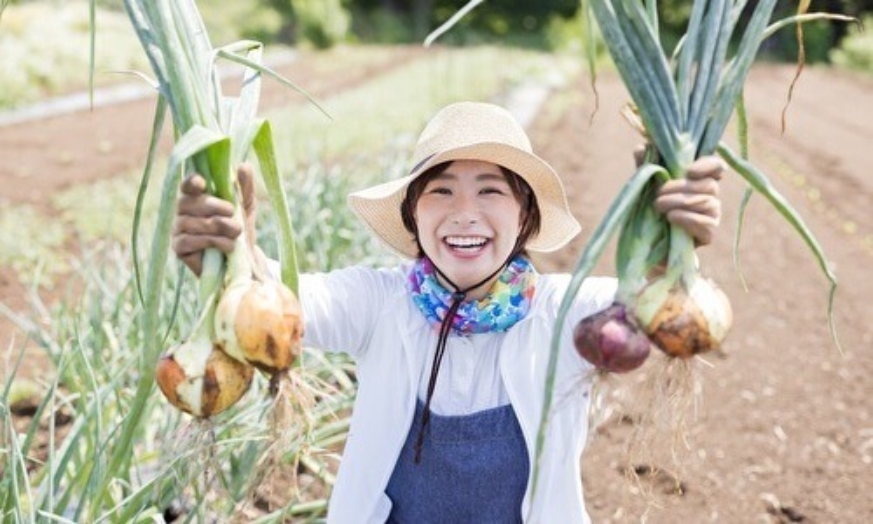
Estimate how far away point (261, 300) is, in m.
1.201
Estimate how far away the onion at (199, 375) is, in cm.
121.6
